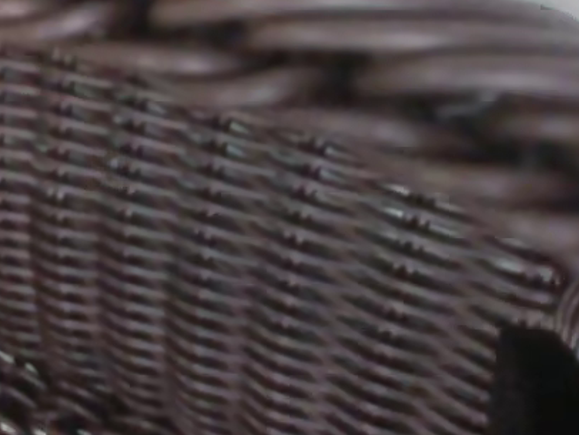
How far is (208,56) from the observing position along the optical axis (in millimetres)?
181

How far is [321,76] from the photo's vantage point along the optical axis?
0.567ft

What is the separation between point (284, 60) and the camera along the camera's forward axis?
0.174 metres

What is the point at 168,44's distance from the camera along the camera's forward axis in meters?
0.183

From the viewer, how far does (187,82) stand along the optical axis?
0.185 metres

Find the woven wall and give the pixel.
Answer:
[181,256]

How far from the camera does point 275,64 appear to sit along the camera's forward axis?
0.577 feet

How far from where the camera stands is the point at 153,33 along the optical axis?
0.184m

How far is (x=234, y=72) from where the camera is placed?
0.590 ft
